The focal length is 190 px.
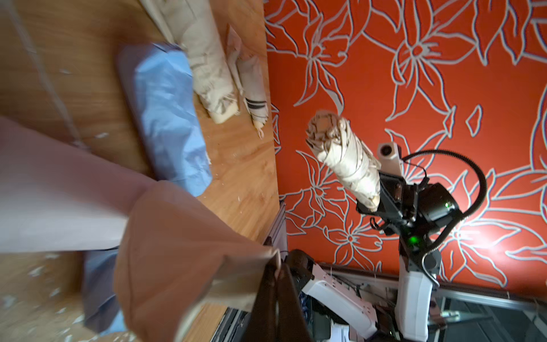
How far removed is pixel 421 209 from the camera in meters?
0.385

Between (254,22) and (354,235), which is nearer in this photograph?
(254,22)

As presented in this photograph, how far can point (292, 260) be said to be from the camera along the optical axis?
0.535 m

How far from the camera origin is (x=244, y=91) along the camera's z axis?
446 mm

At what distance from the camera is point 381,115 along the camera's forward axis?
64.9 centimetres

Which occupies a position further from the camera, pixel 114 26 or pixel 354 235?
pixel 354 235

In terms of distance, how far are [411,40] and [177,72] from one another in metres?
0.681

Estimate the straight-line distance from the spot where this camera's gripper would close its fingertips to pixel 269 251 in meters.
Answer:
0.010

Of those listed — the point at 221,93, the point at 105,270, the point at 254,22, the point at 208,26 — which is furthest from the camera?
the point at 254,22

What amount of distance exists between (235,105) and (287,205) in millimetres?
583

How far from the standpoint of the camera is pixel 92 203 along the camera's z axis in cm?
13.6

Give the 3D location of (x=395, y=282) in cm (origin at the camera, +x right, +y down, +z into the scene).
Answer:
(47.1, 43.4, 76.1)

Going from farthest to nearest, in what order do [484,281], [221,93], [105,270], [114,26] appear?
[484,281] → [221,93] → [114,26] → [105,270]

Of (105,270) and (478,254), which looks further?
(478,254)

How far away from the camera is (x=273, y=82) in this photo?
0.724 meters

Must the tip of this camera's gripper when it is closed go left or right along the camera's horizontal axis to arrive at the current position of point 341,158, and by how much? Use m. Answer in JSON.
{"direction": "right", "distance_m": 0.079}

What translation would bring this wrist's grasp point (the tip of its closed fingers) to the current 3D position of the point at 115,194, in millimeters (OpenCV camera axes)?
(-125, -30, 54)

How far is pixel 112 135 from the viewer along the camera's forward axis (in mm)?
192

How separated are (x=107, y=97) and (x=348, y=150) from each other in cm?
26.2

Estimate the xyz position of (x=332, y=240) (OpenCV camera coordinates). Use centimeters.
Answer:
(23.8, 30.1, 82.4)

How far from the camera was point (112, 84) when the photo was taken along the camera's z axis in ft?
0.629

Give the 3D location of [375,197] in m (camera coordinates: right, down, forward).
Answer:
(0.166, 0.051, 0.323)

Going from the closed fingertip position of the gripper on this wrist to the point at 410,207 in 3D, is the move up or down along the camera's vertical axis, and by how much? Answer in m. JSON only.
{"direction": "down", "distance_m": 0.024}

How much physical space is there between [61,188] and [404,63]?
2.547 feet

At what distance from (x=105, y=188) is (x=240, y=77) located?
0.349 meters

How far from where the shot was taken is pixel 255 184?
1.752ft

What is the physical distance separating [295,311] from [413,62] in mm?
747
